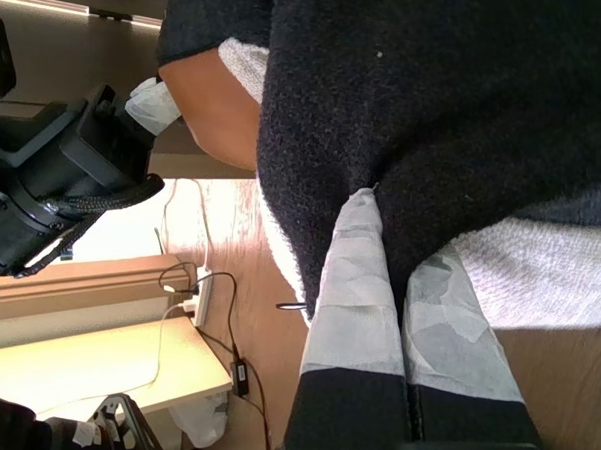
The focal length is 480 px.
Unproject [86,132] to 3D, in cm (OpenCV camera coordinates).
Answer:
(-13.4, -5.9, 32.0)

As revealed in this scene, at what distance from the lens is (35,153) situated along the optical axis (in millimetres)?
337

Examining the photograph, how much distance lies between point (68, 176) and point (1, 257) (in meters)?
0.085

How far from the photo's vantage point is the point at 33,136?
1.096 feet

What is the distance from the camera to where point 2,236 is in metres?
0.352

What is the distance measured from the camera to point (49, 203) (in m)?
0.341

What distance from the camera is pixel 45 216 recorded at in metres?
0.347

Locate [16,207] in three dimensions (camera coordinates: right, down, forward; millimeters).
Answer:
(-192, -11, 345)

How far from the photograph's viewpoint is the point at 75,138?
1.042 feet

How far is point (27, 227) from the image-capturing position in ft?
1.154

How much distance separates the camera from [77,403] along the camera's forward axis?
1417mm

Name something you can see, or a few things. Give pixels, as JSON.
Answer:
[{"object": "low pale table", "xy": [86, 368]}]
